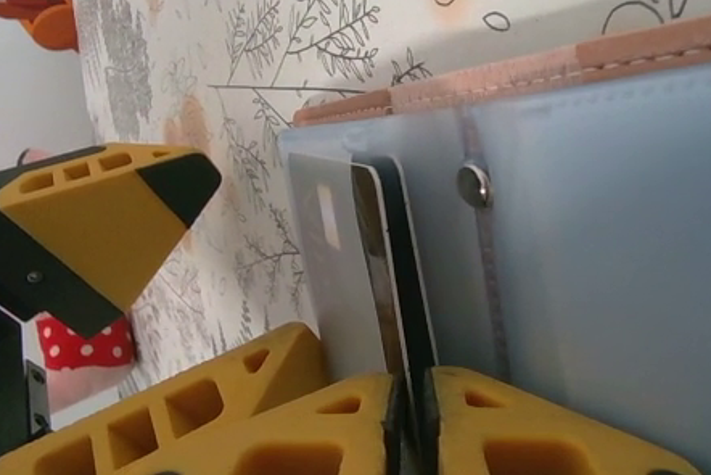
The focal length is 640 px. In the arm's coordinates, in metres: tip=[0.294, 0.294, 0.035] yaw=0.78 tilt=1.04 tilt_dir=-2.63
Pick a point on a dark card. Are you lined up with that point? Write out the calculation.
Dark card: pixel (410, 253)
Where the gripper would land, going straight down: (480, 378)
Gap right in the picture ~ -0.010 m
Gap up in the picture ~ 0.018 m
Picture right, in the arm's axes = (cos(yaw), sin(yaw)) = (cos(0.78), sin(0.78)) = (0.711, 0.703)
Picture up, in the arm's axes = (-sin(yaw), cos(yaw)) = (-0.703, 0.711)
Move = gap right * picture right + gap up * picture up = -0.010 * (0.711, 0.703) + 0.018 * (-0.703, 0.711) = (-0.020, 0.006) m
Goal = tip + move = (0.294, 0.294) + (-0.020, 0.006) = (0.274, 0.300) m
Distance to move = sqrt((-0.020)**2 + 0.006**2) = 0.021 m
Lined up (within 0.02 m)? 0.021 >= 0.02, so no
